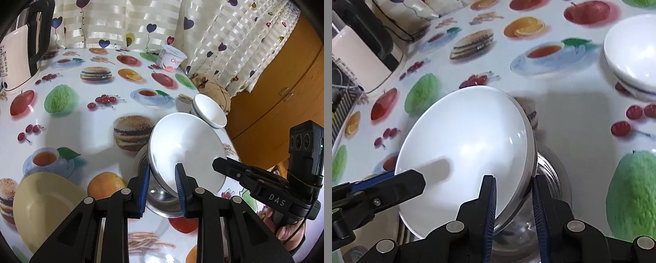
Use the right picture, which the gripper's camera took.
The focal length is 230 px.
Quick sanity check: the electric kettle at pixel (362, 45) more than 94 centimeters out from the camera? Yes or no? no
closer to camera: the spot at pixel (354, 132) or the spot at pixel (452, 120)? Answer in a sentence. The spot at pixel (452, 120) sits closer.
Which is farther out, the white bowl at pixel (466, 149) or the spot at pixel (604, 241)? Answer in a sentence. The more distant is the white bowl at pixel (466, 149).
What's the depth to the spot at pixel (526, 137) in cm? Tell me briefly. About 12.9 centimeters.
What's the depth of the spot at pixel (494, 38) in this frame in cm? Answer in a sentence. It's roughly 39.8 centimeters from the lens.
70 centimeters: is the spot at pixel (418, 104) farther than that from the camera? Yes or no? no
